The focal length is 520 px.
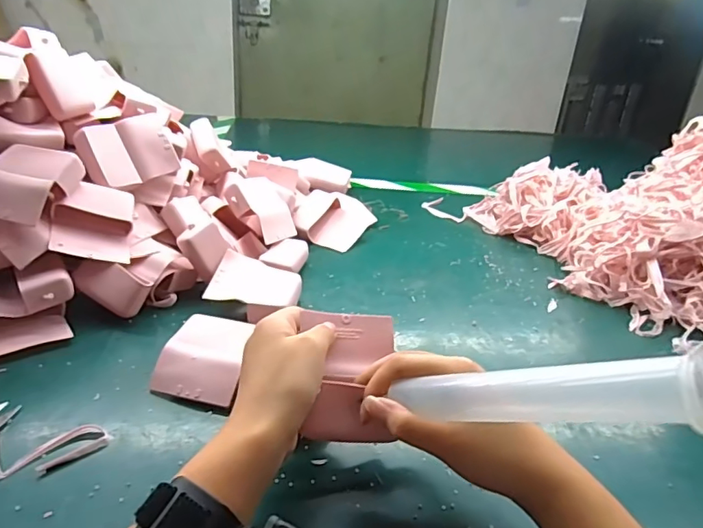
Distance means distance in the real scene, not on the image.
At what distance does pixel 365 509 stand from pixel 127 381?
8.33 inches

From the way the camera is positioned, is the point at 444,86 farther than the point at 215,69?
Yes

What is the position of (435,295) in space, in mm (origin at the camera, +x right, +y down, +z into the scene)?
(92, 35, 575)

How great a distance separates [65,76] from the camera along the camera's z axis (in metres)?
0.518

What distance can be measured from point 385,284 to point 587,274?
0.234m

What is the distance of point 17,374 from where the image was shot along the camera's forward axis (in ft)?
1.334

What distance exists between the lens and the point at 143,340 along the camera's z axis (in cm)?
46.4

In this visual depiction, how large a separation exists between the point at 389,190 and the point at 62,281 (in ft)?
1.785

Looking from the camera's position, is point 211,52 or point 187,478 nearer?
point 187,478

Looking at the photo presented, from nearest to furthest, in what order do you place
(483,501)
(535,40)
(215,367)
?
(483,501)
(215,367)
(535,40)

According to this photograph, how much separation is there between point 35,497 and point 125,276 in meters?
0.209

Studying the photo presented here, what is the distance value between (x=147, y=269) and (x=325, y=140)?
1.580 m

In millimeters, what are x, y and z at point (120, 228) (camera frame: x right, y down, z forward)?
(-229, -35, 506)

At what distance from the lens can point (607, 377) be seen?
8.91 inches

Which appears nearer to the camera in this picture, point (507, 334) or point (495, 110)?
point (507, 334)

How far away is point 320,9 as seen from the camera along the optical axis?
181.6 cm

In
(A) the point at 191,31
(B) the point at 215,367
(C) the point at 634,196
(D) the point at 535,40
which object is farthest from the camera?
(D) the point at 535,40

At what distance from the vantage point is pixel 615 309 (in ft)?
1.903

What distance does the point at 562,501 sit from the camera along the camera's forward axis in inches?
10.79

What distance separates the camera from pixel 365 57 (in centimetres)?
195.4

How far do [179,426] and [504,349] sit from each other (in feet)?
0.961

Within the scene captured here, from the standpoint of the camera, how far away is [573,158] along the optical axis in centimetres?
186.7

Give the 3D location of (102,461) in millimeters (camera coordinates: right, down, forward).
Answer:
(-167, 132, 344)
